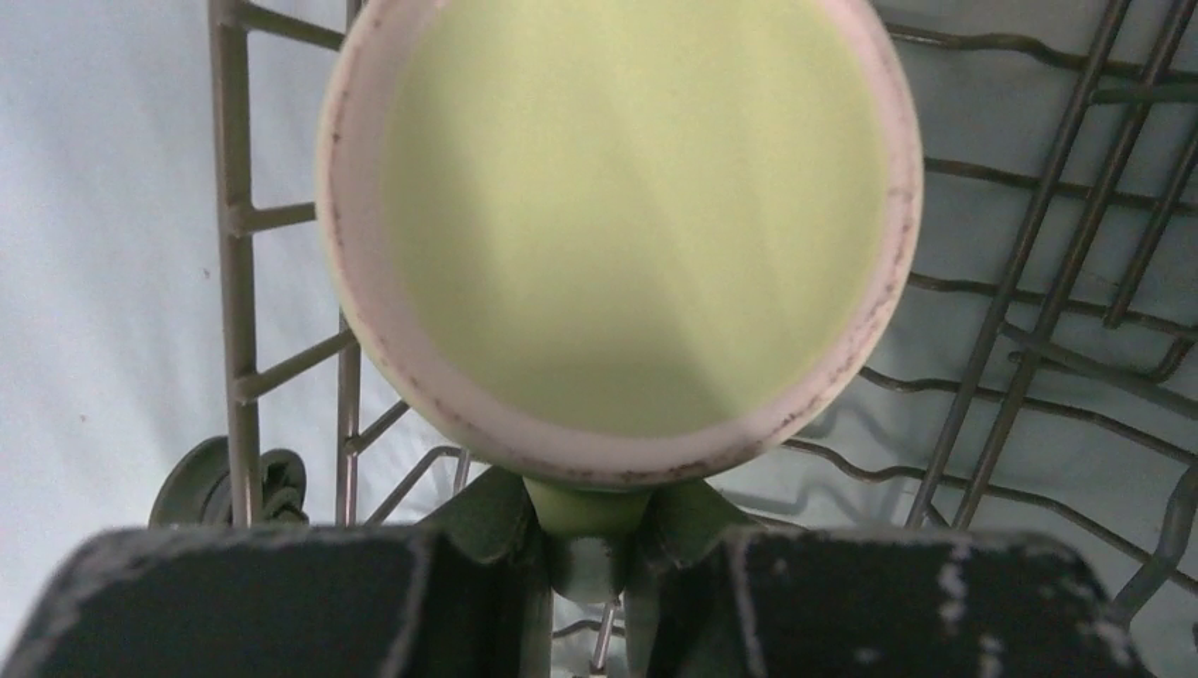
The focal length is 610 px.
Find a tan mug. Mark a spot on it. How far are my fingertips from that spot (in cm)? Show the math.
Where the fingertips would meet: at (593, 412), depth ≈ 14.9 cm
Tan mug: at (622, 170), depth ≈ 6.1 cm
Ahead = object depth - fingertip depth = 6.1 - 14.9 = -8.8 cm
Right of the fingertips ≈ 0.4 cm
Down from the fingertips ≈ -3.5 cm
Total distance = sqrt(ahead^2 + right^2 + down^2) = sqrt((-8.8)^2 + 0.4^2 + (-3.5)^2) = 9.5 cm
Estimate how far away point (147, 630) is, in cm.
3.1
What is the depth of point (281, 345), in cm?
20.3
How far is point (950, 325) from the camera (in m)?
0.170
